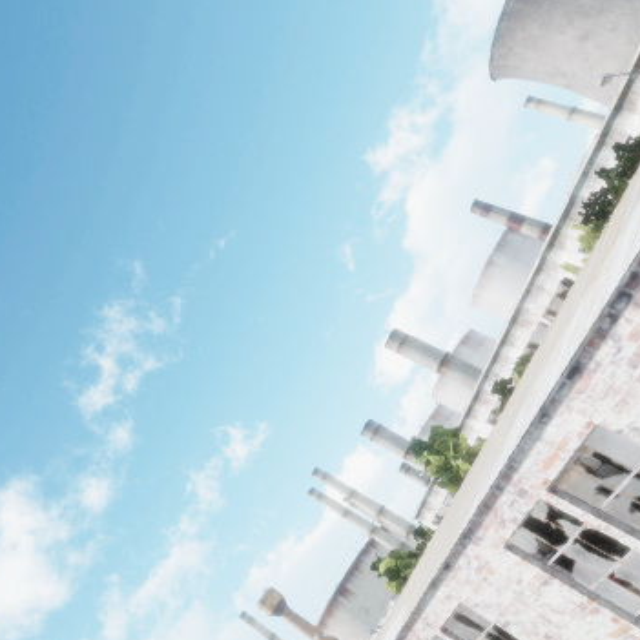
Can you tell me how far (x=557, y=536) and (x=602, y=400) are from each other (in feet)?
70.4

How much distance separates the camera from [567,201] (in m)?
42.1

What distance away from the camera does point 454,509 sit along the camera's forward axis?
54.9ft

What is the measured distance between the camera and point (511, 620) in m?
12.2

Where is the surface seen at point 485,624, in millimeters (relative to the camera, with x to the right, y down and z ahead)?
(8306, 15637, 28788)

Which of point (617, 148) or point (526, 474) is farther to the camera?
point (617, 148)

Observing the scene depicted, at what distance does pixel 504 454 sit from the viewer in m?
10.7

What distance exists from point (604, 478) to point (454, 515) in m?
14.6

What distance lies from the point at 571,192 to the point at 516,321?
421 inches

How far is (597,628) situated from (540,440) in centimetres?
443

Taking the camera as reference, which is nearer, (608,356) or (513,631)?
(608,356)

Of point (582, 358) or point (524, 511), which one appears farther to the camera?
point (524, 511)

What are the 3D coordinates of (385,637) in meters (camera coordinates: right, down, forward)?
(2.33, 11.52, 19.86)

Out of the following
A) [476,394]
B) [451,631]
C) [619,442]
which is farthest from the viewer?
[476,394]

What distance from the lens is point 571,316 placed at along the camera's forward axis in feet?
36.8

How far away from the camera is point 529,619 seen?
1182 cm

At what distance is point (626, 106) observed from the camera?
127 feet

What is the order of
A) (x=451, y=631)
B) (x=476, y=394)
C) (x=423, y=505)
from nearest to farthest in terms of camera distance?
(x=451, y=631) → (x=476, y=394) → (x=423, y=505)

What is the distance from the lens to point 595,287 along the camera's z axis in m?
9.82

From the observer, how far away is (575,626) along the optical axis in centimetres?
1119

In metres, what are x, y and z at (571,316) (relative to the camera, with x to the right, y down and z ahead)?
(4.33, 0.11, 11.22)

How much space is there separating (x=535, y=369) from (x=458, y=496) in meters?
6.41

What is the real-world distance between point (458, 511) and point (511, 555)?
380 centimetres
